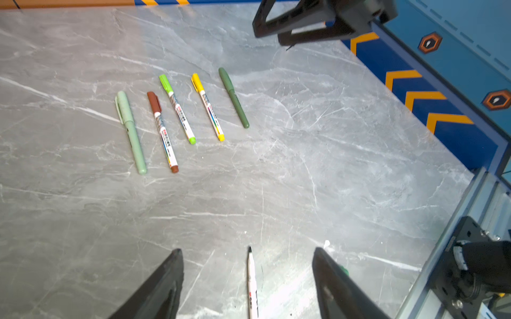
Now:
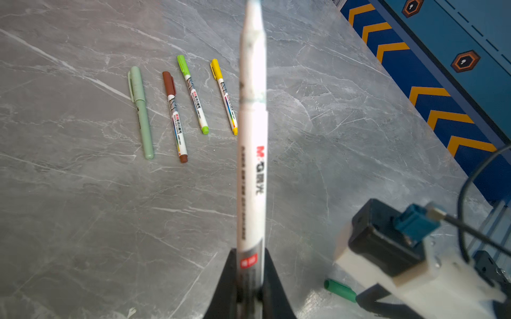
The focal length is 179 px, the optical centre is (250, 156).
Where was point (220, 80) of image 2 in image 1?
[202, 92]
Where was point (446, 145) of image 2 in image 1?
[425, 122]
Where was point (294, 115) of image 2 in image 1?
[275, 115]
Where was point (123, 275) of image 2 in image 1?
[130, 281]
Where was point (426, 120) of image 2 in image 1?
[403, 101]
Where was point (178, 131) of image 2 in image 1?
[167, 145]
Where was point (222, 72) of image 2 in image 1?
[203, 85]
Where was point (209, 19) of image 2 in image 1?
[186, 36]
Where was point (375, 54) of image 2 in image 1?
[349, 47]
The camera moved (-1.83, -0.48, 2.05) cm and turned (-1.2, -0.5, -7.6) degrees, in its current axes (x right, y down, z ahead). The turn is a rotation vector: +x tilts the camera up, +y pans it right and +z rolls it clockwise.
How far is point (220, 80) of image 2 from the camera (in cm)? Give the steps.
Match in image 1: (202, 92)
Lens distortion: small
Without the rotation = (202, 92) rotated by (1.2, 0.5, 7.6) degrees = (212, 82)
Shift in x = 212 − 220 = -8 px, too small to triangulate
Depth by eye ≈ 30.1 cm
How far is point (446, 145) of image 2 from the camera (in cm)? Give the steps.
Match in image 1: (425, 122)
Lens distortion: small
Without the rotation = (425, 122) rotated by (1.2, 0.5, 7.6) degrees = (432, 142)
Shift in x = 432 − 446 = -14 px
Pixels from centre = 432 − 250 = 182 px
Depth = (focal length × move right − pixels from centre × move ahead) ÷ shift = (179 × (-1.83) − 182 × 2.05) ÷ (-14) = (-327.57 − 373.1) ÷ (-14) = -700.67 ÷ (-14) = 50.0 cm
